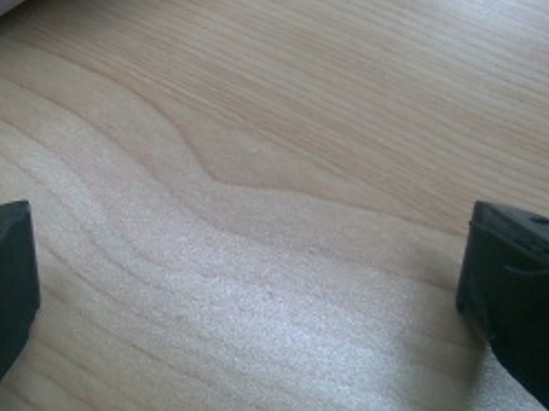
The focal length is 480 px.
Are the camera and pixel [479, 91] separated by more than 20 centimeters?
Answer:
no
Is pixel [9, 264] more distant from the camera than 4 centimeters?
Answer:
yes
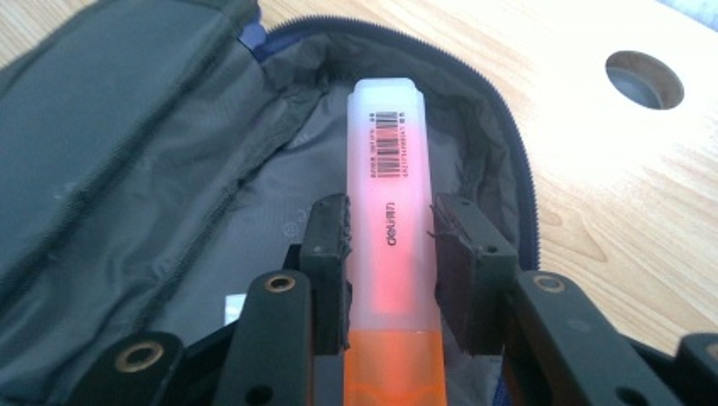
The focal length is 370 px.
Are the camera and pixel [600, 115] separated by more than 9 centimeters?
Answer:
yes
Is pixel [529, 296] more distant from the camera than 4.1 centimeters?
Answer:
yes
